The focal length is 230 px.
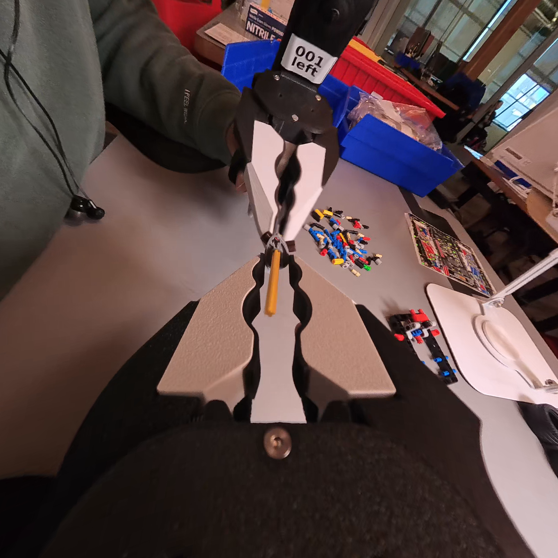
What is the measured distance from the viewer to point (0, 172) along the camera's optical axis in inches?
5.76

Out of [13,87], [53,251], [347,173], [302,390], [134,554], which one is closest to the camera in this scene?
[134,554]

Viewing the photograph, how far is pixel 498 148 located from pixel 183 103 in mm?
502

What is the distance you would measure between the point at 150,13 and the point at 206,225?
0.254 m

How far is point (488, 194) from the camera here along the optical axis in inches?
66.87

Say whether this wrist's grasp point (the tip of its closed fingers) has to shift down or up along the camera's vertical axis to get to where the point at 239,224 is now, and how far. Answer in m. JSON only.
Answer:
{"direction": "up", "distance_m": 0.054}

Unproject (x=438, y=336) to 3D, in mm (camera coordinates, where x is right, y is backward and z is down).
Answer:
(218, -321, 79)

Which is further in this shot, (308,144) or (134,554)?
(308,144)

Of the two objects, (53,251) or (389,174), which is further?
(389,174)

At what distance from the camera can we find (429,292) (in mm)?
369

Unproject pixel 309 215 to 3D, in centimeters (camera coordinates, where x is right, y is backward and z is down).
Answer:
(4.8, -36.8, -10.0)

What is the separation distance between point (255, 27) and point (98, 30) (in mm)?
761

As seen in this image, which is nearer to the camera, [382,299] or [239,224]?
[239,224]

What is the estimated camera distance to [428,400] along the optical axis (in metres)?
0.061

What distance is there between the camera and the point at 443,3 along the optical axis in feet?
16.036

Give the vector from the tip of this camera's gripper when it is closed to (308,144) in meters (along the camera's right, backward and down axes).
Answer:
(0.024, -0.041, -0.097)

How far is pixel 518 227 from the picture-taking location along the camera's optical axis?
4.812 feet

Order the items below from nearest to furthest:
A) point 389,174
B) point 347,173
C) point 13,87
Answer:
point 13,87
point 347,173
point 389,174

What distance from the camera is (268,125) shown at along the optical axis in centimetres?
18.5

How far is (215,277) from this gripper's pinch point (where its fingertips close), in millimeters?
106

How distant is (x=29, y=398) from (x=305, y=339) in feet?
0.574

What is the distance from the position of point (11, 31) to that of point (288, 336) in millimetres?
283

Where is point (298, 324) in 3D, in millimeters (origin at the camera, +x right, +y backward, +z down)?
(20, -239, 47)

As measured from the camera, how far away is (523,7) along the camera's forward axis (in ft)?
9.263

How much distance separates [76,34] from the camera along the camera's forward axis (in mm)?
185

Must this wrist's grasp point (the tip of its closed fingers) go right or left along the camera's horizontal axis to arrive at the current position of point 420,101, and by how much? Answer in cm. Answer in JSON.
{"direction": "right", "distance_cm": 41.3}

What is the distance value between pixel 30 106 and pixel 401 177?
65.3 cm
